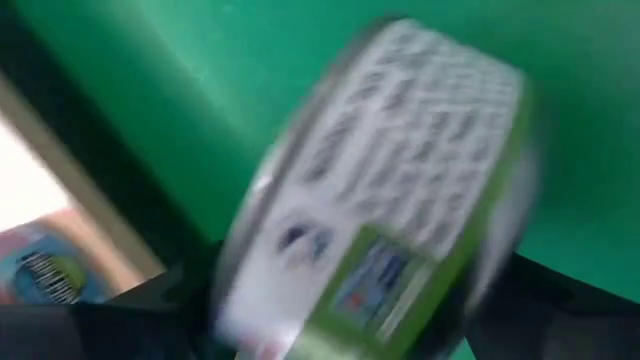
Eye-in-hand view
Is the point at column 285, row 196 nearer to the point the photo was taken from than the point at column 297, row 37? Return a boolean.
true

depth of the point at column 266, row 63
A rough figure will do. Tell me briefly.
The depth is 121 millimetres.

What's the 3D distance the point at column 63, row 301 to the point at column 297, row 37? A rough figure will do. Tell me briefly.
roughly 146 millimetres

Has the point at column 27, row 278 got more than 60 millimetres of space between it and the camera? Return a boolean.
true

what is distance between the point at column 266, row 63 and the point at column 156, row 110
A rough figure will do. Tell me briefly.
Looks like 68 millimetres.

From this vantage point, how far off is the point at column 221, row 164? A rough figure will do. Tell me briefly.
I'd estimate 151 millimetres.

What depth does the camera see the point at column 156, row 110 at? A rough figure will do. Tell me briefly.
154 millimetres.

